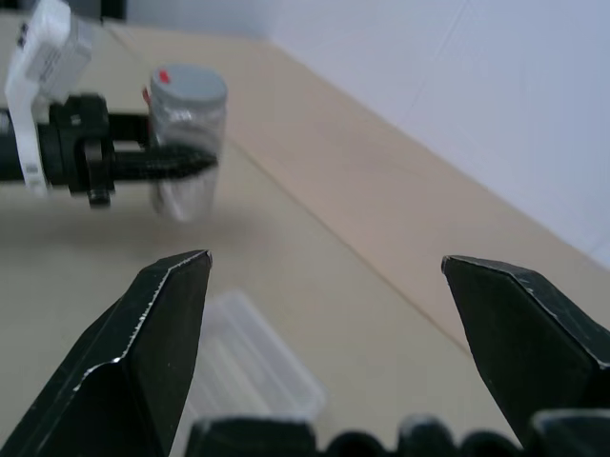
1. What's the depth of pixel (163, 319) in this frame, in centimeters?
Around 7.0 cm
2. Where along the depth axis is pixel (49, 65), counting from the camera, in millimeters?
Around 195 mm
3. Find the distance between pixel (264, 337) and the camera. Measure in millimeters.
Around 276 mm
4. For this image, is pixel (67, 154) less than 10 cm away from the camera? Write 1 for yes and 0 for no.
0
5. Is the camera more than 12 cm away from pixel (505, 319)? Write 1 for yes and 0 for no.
0
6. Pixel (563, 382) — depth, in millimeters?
Around 62 mm
